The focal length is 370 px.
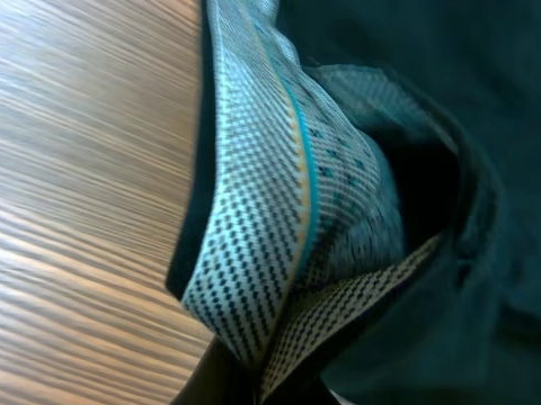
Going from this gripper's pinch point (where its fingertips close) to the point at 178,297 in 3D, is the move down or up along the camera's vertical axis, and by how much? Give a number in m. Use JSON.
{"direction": "down", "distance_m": 0.021}

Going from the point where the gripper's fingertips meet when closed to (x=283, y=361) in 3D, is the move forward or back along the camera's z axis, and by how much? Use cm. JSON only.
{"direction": "back", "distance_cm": 2.7}

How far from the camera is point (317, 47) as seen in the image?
20.0 centimetres

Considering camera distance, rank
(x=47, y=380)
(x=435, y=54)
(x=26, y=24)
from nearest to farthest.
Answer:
(x=26, y=24)
(x=47, y=380)
(x=435, y=54)

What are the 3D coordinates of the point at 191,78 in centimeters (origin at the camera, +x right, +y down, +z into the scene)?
(-4.2, -6.5, 19.0)

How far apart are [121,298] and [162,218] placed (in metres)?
0.051

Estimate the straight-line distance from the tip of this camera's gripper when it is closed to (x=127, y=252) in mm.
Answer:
127

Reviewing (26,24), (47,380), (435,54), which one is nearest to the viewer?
(26,24)

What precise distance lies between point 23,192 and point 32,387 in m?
0.110

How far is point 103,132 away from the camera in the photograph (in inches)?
7.21

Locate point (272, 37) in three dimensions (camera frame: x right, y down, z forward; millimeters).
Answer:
(1, -85, 188)

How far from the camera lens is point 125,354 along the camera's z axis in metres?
0.209

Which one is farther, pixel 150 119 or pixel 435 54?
pixel 435 54

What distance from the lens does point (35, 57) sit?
0.552 ft

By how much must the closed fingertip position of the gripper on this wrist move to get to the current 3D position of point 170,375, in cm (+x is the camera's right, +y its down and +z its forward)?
(-5.7, 7.1, 12.5)

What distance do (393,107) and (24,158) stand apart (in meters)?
0.196

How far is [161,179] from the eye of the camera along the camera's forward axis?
0.196 metres

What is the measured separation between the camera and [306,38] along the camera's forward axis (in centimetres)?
19.7

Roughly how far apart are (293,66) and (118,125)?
9.5 centimetres

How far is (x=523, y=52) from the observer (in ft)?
0.755

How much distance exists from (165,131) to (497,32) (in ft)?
0.681

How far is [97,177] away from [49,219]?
0.107ft

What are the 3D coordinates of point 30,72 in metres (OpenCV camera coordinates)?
(-0.114, -0.062, 0.169)

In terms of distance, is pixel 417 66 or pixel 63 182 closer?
pixel 63 182

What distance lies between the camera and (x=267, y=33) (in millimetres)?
188

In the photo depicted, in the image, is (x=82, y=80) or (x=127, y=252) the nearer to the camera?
(x=82, y=80)

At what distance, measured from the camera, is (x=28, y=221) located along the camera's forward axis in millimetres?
180
